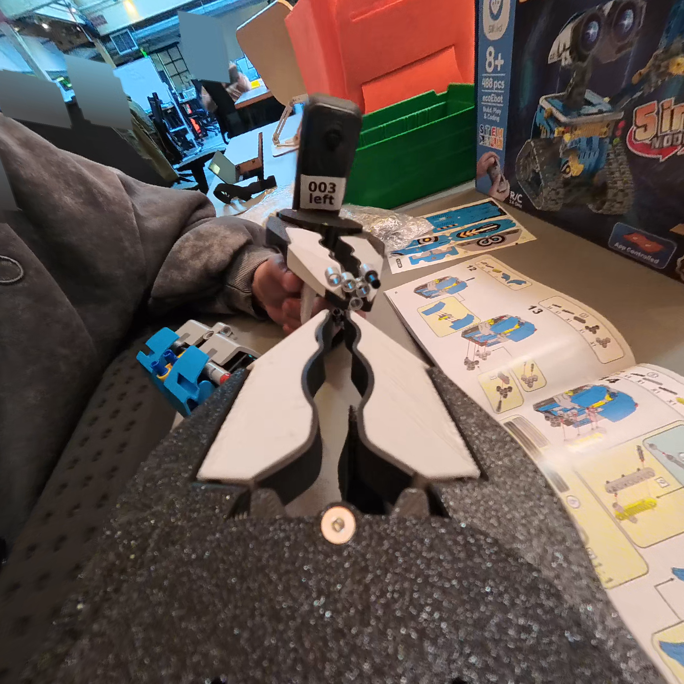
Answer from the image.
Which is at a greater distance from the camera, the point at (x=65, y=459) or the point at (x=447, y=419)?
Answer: The point at (x=65, y=459)
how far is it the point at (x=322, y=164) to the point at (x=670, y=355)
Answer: 29.8 centimetres
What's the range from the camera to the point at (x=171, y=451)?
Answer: 6.9 centimetres
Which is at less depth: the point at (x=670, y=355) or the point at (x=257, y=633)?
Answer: The point at (x=257, y=633)
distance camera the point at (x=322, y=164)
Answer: 23.5 centimetres
